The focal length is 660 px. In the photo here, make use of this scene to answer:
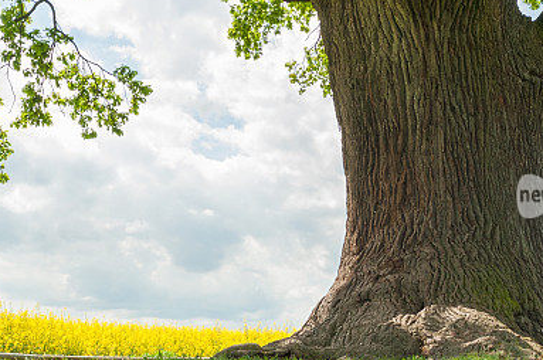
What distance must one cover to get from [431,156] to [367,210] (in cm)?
105

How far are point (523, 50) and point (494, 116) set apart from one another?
118 centimetres

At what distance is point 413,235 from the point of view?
26.0 ft

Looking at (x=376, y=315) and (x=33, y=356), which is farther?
(x=33, y=356)

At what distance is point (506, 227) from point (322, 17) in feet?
13.4

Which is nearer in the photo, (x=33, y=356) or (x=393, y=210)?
(x=393, y=210)

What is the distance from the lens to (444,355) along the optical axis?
664 cm

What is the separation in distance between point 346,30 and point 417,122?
1755 mm

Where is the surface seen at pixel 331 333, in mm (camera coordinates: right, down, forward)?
(698, 1806, 7665)

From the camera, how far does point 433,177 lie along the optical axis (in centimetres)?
810

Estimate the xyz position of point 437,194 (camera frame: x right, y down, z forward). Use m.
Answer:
(2.02, 0.19, 8.02)

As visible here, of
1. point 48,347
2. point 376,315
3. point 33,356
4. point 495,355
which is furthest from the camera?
point 48,347

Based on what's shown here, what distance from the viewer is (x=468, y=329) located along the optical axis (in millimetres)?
6831

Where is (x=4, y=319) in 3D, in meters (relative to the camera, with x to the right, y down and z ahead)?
(-7.15, 3.75, 17.45)

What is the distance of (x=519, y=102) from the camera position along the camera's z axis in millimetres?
8748

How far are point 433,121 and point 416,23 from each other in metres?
1.30

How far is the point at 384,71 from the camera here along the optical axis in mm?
8706

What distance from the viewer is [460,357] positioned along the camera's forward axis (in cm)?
587

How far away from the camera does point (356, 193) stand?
872cm

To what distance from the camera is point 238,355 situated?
7428mm

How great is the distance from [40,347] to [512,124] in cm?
1394

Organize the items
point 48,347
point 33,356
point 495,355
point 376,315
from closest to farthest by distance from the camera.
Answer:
point 495,355
point 376,315
point 33,356
point 48,347
